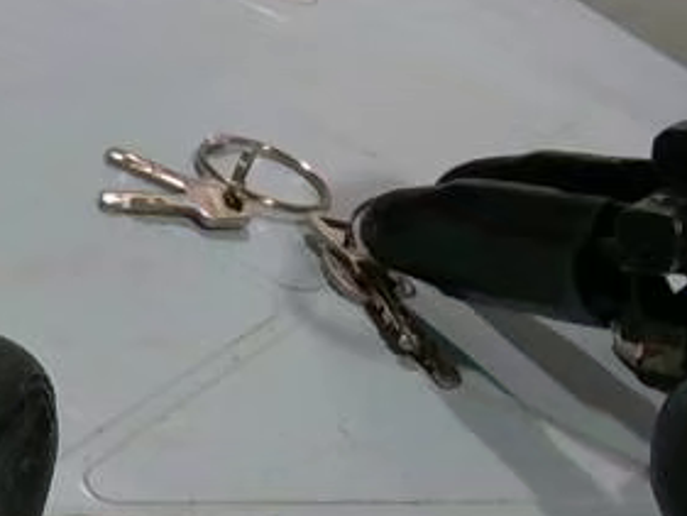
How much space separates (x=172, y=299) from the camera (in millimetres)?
215

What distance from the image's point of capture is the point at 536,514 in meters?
0.198

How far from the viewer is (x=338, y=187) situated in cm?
29.8

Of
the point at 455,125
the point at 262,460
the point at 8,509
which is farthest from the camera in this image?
the point at 455,125

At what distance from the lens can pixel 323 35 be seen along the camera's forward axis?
449 mm

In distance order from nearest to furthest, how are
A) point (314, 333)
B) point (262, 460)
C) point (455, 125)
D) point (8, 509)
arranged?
point (8, 509) → point (262, 460) → point (314, 333) → point (455, 125)

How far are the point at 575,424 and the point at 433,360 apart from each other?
3.7cm

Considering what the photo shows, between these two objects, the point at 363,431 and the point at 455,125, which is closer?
the point at 363,431

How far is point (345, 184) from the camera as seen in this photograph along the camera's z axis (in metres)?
0.302

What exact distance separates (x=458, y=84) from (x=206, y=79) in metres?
0.153

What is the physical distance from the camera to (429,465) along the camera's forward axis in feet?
0.652

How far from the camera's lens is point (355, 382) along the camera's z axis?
0.700 feet

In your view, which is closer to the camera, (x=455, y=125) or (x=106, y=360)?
(x=106, y=360)

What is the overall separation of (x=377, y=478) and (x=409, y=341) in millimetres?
53

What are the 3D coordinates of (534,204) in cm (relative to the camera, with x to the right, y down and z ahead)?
(4.2, -1.2, 21.9)

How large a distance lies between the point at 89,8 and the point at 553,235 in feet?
0.724

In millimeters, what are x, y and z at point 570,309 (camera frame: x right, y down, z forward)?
(49, 11, 215)

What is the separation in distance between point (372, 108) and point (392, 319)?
157 mm

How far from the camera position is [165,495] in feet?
0.534

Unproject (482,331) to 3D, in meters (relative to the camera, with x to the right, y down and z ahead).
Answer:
(0.036, 0.019, 0.255)

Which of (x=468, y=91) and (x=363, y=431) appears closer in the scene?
(x=363, y=431)

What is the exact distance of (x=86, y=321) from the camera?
0.196 meters

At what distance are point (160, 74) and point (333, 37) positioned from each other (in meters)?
0.138
